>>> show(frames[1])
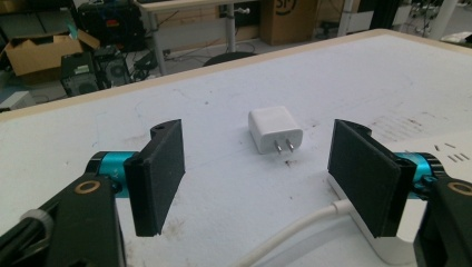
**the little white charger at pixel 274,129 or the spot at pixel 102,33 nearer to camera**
The little white charger at pixel 274,129.

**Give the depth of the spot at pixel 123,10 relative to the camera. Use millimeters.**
~2182 mm.

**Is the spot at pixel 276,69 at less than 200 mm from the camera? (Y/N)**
N.

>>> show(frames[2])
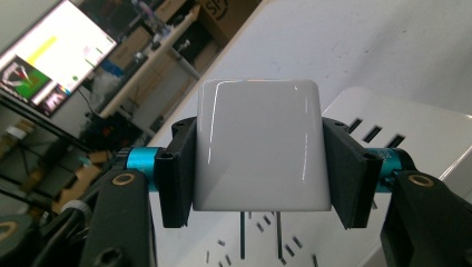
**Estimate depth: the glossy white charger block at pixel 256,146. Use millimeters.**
~77 mm.

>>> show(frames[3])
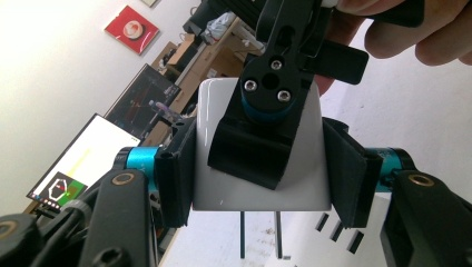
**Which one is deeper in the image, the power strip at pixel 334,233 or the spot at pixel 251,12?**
The spot at pixel 251,12.

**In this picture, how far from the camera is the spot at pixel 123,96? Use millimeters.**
~1701 mm.

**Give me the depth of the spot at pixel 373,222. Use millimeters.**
~132 mm.

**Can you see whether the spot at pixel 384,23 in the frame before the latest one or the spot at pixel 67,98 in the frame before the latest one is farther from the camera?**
The spot at pixel 67,98 in the frame before the latest one.

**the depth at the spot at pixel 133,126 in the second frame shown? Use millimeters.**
~2502 mm.

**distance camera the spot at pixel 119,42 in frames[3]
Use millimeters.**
~2564 mm.

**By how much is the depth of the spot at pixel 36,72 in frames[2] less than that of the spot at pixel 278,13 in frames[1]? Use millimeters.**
1032 mm.

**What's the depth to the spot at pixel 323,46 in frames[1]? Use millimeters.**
~525 mm.

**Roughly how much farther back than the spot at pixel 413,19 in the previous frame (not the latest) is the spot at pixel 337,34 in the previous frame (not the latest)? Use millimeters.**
~61 mm.

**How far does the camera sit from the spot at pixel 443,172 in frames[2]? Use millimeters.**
~110 mm.

